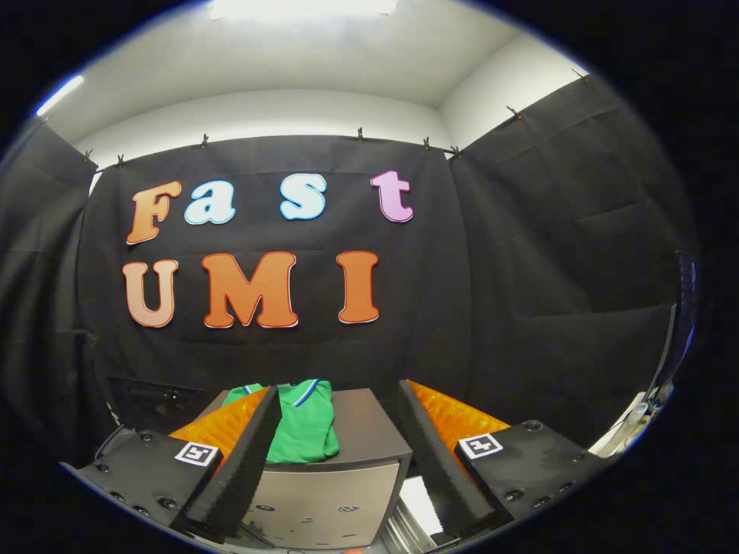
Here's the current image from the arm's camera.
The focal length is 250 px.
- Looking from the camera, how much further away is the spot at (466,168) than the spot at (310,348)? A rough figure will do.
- roughly 23 cm
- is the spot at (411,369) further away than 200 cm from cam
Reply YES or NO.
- NO
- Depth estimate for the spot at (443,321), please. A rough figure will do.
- roughly 113 cm
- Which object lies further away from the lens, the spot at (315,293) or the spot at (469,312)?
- the spot at (469,312)
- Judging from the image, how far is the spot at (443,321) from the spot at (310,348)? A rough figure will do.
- roughly 63 cm
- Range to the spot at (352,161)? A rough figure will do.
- roughly 110 cm
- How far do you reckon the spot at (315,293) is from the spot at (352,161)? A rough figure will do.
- roughly 75 cm
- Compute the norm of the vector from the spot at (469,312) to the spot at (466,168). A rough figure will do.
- roughly 89 cm
